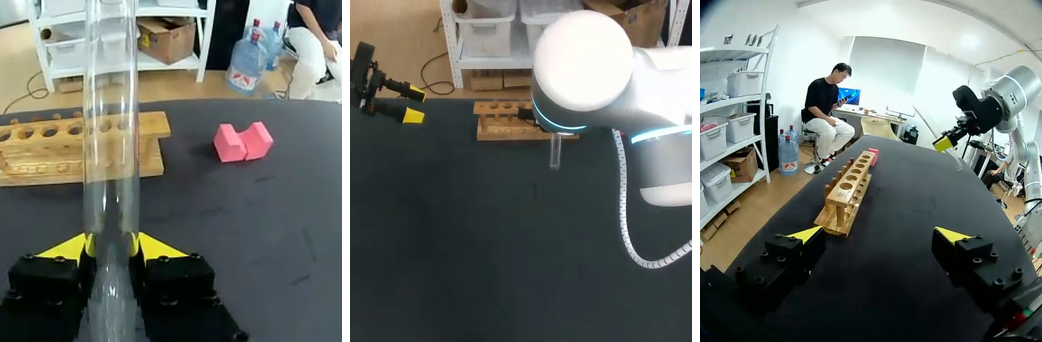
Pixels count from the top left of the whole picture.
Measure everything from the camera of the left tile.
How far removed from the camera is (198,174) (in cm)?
33.4

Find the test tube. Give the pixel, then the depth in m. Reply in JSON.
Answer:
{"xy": [110, 91], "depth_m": 0.097}

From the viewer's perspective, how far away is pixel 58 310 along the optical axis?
58mm

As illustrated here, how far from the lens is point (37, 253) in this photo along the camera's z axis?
0.774ft

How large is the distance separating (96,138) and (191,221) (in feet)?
0.723

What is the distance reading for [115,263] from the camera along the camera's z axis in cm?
9.2

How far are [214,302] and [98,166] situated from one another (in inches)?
2.75

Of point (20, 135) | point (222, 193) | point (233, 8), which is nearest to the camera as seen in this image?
point (20, 135)

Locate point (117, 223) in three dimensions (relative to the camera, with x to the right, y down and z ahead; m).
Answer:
(-0.021, 0.022, 0.094)

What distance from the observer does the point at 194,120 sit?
395 mm

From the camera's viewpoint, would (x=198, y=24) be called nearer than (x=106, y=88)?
No

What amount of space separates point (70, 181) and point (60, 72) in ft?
4.736

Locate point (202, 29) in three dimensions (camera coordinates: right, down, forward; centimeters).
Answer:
(27.8, -101.8, 150.3)

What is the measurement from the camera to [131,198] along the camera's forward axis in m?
0.098

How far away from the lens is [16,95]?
1.454 m

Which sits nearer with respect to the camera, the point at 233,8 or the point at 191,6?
the point at 191,6

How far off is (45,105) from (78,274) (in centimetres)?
166.6

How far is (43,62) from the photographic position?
1.294 metres
